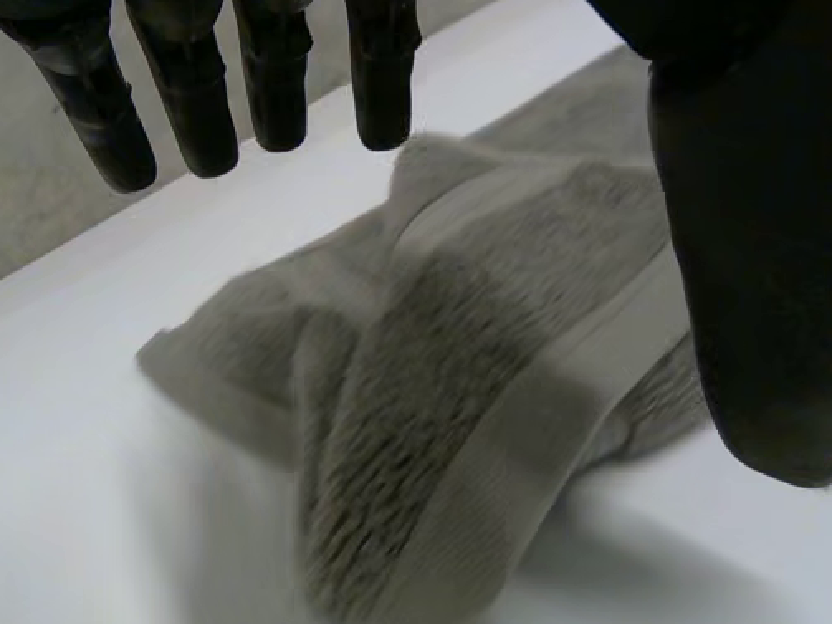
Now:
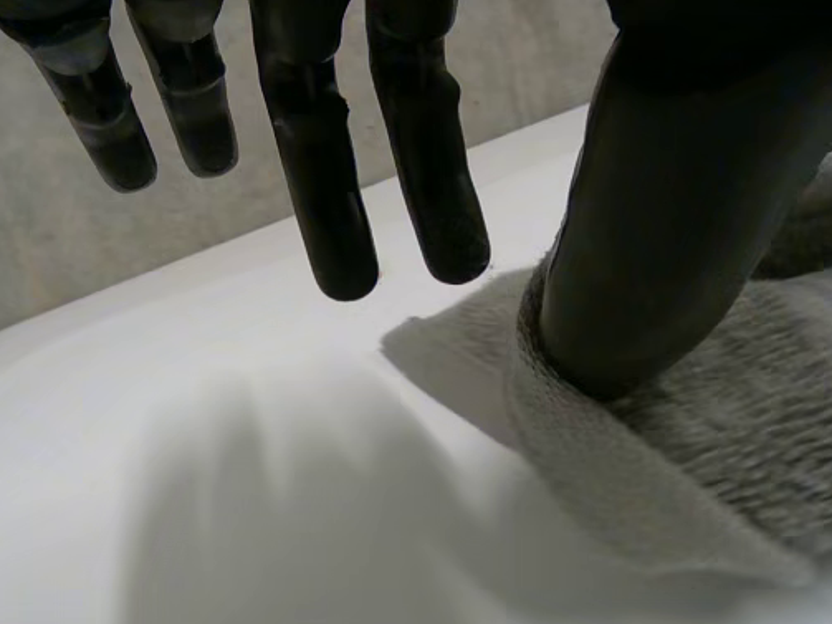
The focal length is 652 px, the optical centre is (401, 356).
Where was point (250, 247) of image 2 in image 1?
[44, 271]
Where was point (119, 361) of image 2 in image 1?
out of view
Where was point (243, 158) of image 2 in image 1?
[18, 181]
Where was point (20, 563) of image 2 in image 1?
out of view
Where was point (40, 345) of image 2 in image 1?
out of view
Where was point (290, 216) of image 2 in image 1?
[83, 231]
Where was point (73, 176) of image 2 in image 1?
out of view
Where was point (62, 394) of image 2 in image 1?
out of view
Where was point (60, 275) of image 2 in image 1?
out of view
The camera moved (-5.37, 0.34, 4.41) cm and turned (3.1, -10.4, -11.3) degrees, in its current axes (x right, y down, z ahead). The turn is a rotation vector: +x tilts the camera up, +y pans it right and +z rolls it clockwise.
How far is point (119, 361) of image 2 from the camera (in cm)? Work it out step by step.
Same point in image 1: out of view, so can't triangulate
Depth ≈ 34.8 cm
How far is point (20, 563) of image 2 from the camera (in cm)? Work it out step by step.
Same point in image 1: out of view, so can't triangulate
Depth ≈ 22.9 cm
